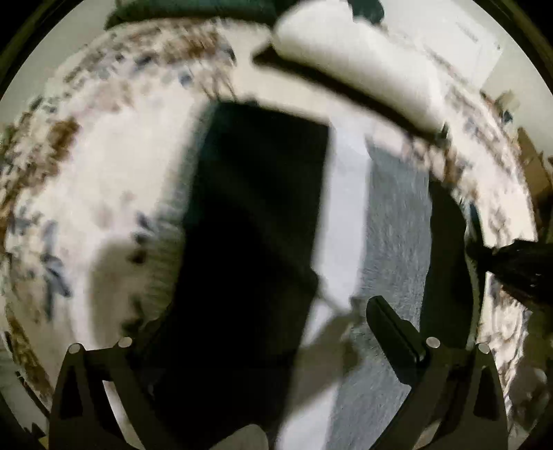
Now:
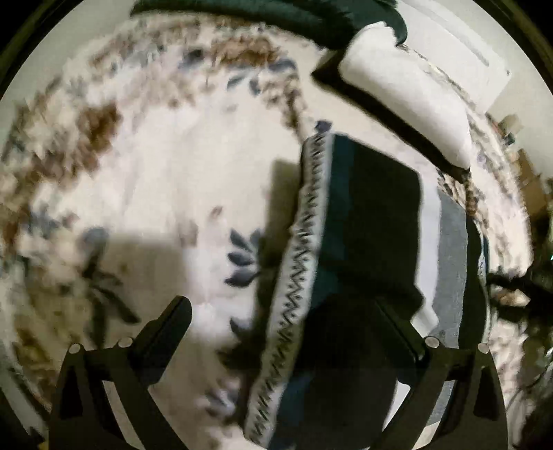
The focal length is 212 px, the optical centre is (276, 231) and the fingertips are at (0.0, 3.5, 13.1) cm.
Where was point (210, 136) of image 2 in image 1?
[138, 132]
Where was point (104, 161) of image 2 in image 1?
[62, 167]
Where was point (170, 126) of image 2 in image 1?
[111, 130]
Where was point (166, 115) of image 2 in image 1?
[109, 120]
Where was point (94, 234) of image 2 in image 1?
[50, 227]
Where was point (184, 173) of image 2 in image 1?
[112, 168]
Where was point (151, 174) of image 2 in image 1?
[90, 172]
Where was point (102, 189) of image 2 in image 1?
[58, 190]
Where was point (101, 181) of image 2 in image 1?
[58, 184]
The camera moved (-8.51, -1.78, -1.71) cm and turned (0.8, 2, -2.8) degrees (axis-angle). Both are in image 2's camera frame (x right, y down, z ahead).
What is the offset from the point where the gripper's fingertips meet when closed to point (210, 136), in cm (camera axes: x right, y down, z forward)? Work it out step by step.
Same point in image 1: (138, 132)
Lens distortion: too large to triangulate
Estimated depth ≈ 18.7 cm
Right of the camera ≈ -6.6 cm
Down from the camera ≈ -9.4 cm
From the fingertips = (right, down, depth) - fingertips = (-6.6, -9.4, 18.7) - (0.0, 3.5, 13.1) = (-6.6, -12.9, 5.6) cm
Between the fingers? no
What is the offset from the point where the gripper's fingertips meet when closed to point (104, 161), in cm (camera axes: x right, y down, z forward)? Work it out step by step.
Same point in image 1: (62, 167)
Lens distortion: too large to triangulate
Estimated depth ≈ 15.5 cm
Right of the camera ≈ -17.7 cm
Down from the camera ≈ -7.2 cm
From the fingertips = (right, down, depth) - fingertips = (-17.7, -7.2, 15.5) - (0.0, 3.5, 13.1) = (-17.7, -10.7, 2.4) cm
Between the fingers? no
